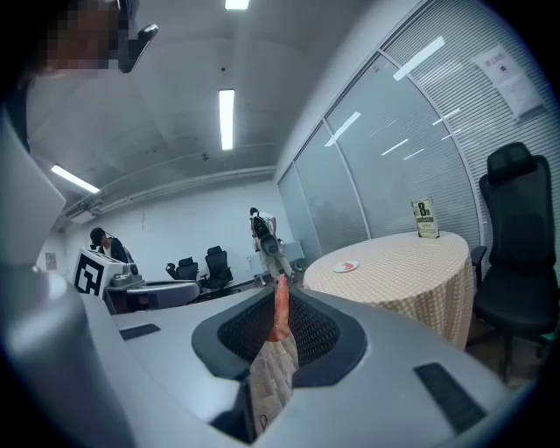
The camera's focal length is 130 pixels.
**Judging by depth only, is the spot at (x=321, y=180) nearer to the viewer than the spot at (x=207, y=176)? Answer yes or no.**
yes

**Find the depth of the spot at (x=361, y=126). [feet]**
3.5

**What's the z-distance of the spot at (x=311, y=143) from the camera? [feet]**
6.1

**Where along the depth axis is the spot at (x=312, y=225), counting from the camera? [feet]**
7.9

**which one is more distant the spot at (x=238, y=264) or the spot at (x=349, y=238)**
spot at (x=238, y=264)

**I'd like to know the distance between the spot at (x=312, y=225) and the spot at (x=321, y=180). [feet]**
2.8

**Please compute the straight-line distance between the spot at (x=361, y=126) and the spot at (x=238, y=264). [feet]**
11.2

